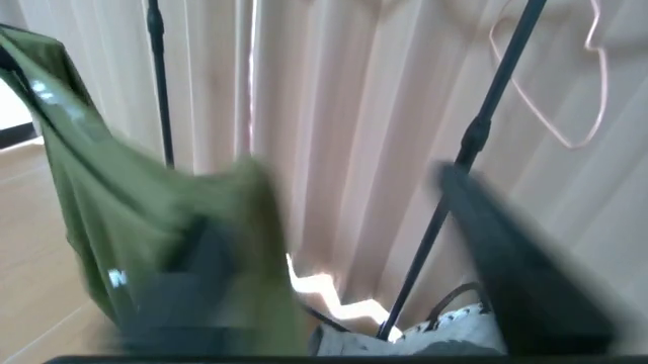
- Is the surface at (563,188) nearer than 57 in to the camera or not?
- yep
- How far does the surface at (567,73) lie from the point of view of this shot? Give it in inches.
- approximately 22.9 in
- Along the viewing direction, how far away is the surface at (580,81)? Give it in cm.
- approximately 57.8 cm
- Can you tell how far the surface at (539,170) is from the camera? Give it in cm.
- approximately 67.0 cm
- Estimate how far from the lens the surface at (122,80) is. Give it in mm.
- approximately 1194 mm
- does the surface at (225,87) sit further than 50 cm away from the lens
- yep
